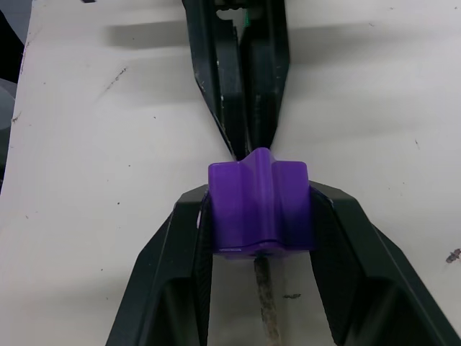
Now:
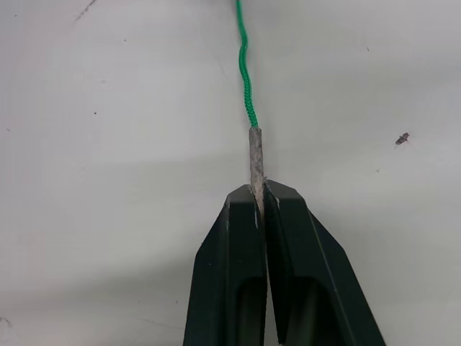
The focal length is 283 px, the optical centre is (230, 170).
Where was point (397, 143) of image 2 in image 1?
[447, 260]
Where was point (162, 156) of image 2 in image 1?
hidden
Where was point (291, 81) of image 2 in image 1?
[331, 177]
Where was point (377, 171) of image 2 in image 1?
hidden
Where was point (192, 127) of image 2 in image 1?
hidden
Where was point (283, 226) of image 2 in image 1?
on the gripper
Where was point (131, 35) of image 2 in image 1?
[161, 111]
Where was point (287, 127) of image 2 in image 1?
hidden
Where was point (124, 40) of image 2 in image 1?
[154, 115]
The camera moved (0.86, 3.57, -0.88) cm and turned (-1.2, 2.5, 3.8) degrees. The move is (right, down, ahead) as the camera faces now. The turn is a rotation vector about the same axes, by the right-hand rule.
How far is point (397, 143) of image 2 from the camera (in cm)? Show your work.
In image 1: (447, 260)
Lens distortion: too large to triangulate
Depth by eye ~ 11.3 cm
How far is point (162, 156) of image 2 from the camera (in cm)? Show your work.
In image 1: hidden, so can't triangulate
Depth by eye ~ 10.7 cm
